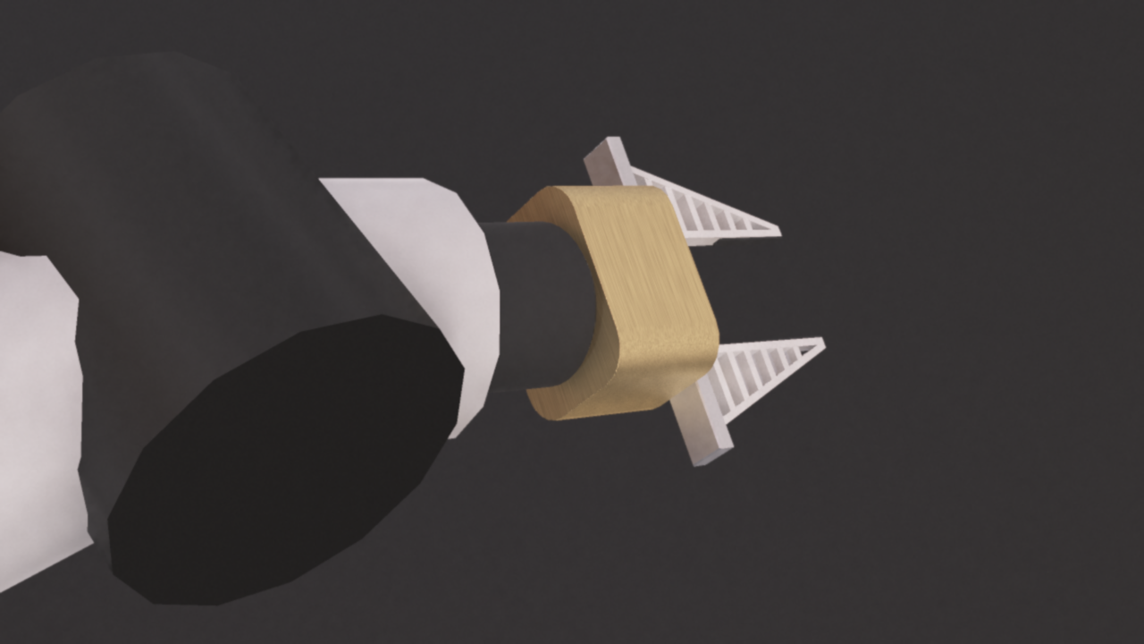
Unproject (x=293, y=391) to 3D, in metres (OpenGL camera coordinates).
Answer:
(-0.064, -0.016, -0.387)

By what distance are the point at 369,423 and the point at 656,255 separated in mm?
126

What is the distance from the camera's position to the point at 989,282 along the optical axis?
1634mm

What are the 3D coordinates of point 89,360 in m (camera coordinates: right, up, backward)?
(-0.109, -0.009, -0.382)

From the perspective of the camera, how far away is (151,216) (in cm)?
39.5

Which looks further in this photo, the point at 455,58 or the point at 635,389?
the point at 455,58

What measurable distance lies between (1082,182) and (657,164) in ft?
1.41

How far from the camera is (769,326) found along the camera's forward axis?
161.2 centimetres

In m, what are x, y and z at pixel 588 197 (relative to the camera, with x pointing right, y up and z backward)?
(0.005, 0.037, -0.502)

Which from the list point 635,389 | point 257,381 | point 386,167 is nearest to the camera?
point 257,381

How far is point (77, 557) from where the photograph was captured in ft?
4.89

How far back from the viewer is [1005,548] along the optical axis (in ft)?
4.80

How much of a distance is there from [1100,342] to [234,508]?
1317 millimetres

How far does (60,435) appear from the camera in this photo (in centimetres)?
38.2

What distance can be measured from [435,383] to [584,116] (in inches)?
54.37

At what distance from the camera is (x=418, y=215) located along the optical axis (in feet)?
1.47

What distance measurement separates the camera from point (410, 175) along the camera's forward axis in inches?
68.51

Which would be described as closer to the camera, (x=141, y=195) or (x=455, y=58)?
(x=141, y=195)

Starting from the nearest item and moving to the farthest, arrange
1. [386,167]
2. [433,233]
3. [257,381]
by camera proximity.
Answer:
[257,381], [433,233], [386,167]

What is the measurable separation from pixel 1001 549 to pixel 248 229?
118.0cm

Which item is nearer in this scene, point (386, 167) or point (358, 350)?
point (358, 350)

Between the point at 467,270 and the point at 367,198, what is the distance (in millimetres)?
32

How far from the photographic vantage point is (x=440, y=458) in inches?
60.54
